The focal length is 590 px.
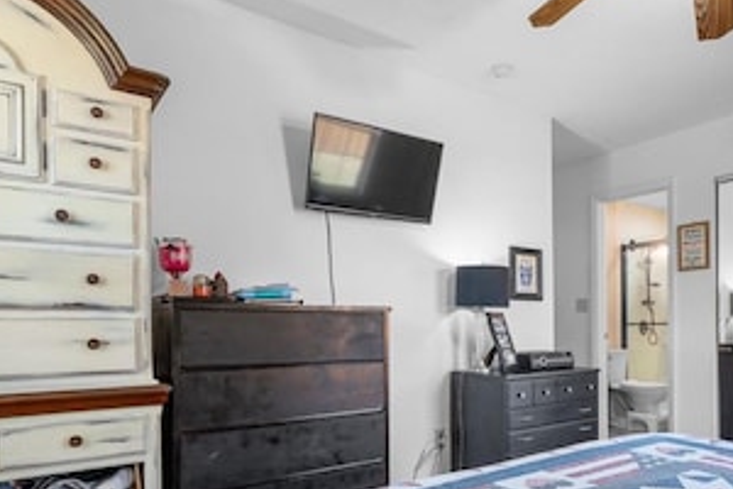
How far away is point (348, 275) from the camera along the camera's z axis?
10.6ft

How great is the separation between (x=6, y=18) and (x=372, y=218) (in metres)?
1.73

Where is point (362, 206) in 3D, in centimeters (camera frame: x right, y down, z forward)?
(1, -17, 323)

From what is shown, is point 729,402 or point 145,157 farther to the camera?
point 729,402

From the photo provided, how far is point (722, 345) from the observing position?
3.88 metres

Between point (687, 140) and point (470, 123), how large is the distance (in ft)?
5.80

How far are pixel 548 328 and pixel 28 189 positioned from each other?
123 inches

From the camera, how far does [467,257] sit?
145 inches

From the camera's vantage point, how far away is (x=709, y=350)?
155 inches

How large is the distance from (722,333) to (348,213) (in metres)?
2.80

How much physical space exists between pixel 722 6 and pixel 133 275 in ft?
7.42

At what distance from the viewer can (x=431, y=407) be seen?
341 cm

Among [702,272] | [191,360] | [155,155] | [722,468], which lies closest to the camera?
[722,468]

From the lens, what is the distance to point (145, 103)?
2374 millimetres

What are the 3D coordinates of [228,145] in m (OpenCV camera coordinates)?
(-0.61, -0.42, 2.98)

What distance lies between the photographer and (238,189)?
9.75 ft

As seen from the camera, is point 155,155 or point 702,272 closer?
point 155,155

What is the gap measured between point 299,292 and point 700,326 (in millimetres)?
2942

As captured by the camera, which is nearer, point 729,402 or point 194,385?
point 194,385

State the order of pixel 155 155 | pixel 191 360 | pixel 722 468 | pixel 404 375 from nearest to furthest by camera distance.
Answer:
pixel 722 468
pixel 191 360
pixel 155 155
pixel 404 375

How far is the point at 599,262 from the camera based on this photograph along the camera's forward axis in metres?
4.79

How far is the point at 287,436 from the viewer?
240cm

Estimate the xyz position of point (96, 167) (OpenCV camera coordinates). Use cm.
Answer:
(-89, -23, 224)
